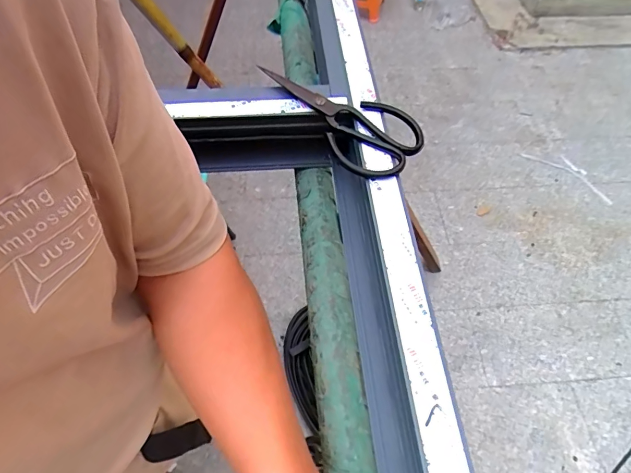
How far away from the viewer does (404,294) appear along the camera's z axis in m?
0.377

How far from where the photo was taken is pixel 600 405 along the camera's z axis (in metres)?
1.428

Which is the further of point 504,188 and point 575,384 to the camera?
point 504,188

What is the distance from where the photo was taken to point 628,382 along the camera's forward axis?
4.864ft

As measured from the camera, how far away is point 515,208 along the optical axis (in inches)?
71.08

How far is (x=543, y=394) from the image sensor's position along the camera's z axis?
143.4 centimetres

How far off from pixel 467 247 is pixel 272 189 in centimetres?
90.1

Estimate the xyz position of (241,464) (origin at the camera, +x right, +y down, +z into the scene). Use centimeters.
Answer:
(-5.6, 17.3, 30.4)

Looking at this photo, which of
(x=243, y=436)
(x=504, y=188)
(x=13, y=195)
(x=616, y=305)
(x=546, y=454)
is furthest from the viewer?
(x=504, y=188)

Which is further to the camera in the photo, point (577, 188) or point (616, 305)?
point (577, 188)

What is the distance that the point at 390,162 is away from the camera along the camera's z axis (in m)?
0.468

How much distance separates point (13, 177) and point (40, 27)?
2.81 inches

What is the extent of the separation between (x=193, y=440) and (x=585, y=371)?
5.086ft

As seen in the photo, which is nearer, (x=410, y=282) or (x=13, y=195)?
(x=13, y=195)

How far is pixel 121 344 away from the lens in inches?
12.38

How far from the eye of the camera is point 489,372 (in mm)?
1459

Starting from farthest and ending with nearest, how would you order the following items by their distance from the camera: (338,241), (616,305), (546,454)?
(616,305)
(546,454)
(338,241)

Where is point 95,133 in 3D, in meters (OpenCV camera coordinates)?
(-0.123, -0.058, 0.223)

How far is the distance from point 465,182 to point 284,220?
848 millimetres

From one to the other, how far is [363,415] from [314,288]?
142 millimetres

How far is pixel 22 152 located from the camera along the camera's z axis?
0.190 metres

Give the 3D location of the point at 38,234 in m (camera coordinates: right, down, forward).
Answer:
(-0.144, -0.001, 0.208)

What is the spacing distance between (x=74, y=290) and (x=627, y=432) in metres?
1.791
